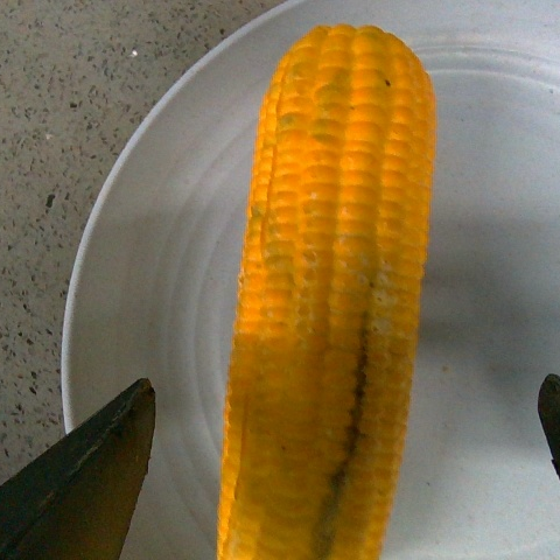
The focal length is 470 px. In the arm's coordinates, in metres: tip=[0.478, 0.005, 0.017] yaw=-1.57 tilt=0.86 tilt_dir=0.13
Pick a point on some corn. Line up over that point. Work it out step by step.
Corn: at (336, 302)
Going straight down, the gripper lands at: (343, 389)
Offset right in the image ≈ -0.001 m
Offset up in the image ≈ 0.018 m
Image right, in the arm's axes = (cos(yaw), sin(yaw)) = (cos(-1.57), sin(-1.57)) = (0.001, -1.000)
Image up, in the arm's axes = (-sin(yaw), cos(yaw)) = (1.000, 0.001)
Move = offset right × image right + offset up × image up = -0.001 × (0.001, -1.000) + 0.018 × (1.000, 0.001) = (0.018, 0.001) m
Goal = tip + move = (0.478, 0.005) + (0.018, 0.001) = (0.496, 0.006) m
Distance to move = √(0.018² + 0.001²) = 0.018 m
Lined up to begin with (within 0.02 m)? 0.018 < 0.02, so yes
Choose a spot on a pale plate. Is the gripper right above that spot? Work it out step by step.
Pale plate: at (518, 235)
Going straight down, the gripper lands at: (343, 389)
Offset right in the image ≈ 0.053 m
Offset up in the image ≈ 0.052 m
Image right, in the arm's axes = (cos(yaw), sin(yaw)) = (cos(-1.57), sin(-1.57)) = (0.001, -1.000)
Image up, in the arm's axes = (-sin(yaw), cos(yaw)) = (1.000, 0.001)
Move = offset right × image right + offset up × image up = 0.053 × (0.001, -1.000) + 0.052 × (1.000, 0.001) = (0.052, -0.053) m
Goal = tip + move = (0.478, 0.005) + (0.052, -0.053) = (0.530, -0.048) m
Distance to move = √(0.052² + (-0.053)²) = 0.074 m
Lined up (within 0.02 m)? 0.074 ≥ 0.02, so no
